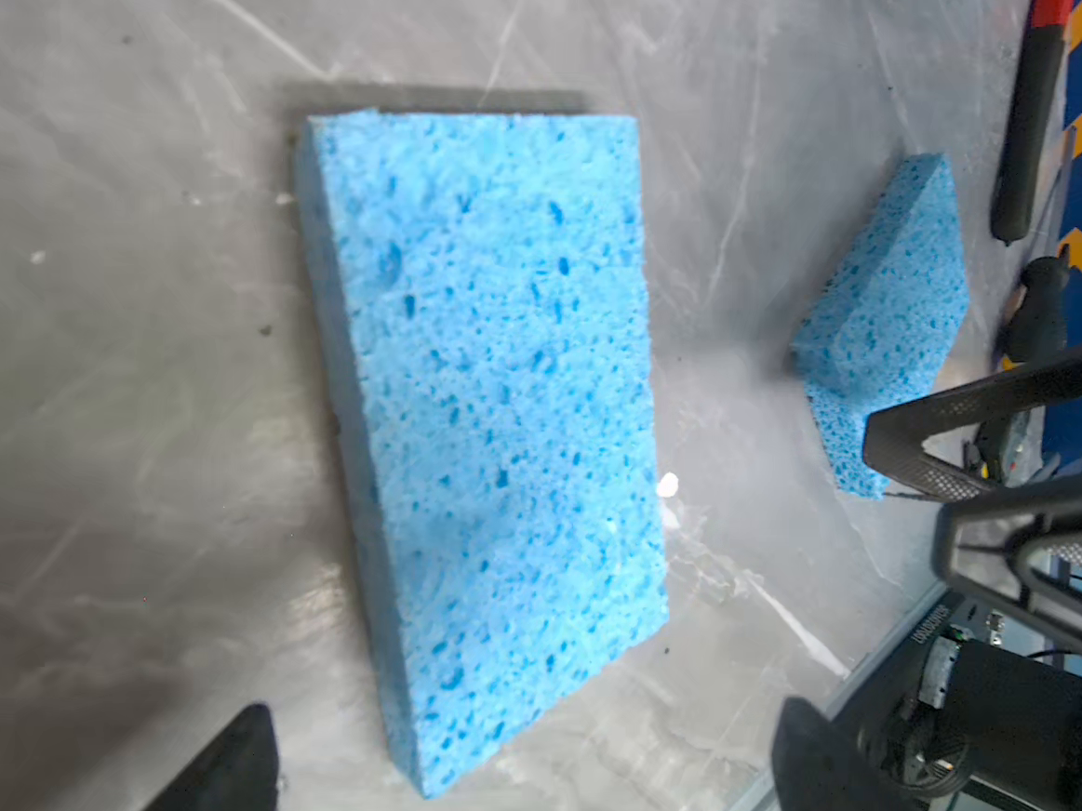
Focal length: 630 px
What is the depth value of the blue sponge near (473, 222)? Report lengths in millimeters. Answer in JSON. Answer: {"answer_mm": 118}
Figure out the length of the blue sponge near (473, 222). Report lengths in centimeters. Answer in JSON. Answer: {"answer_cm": 12.0}
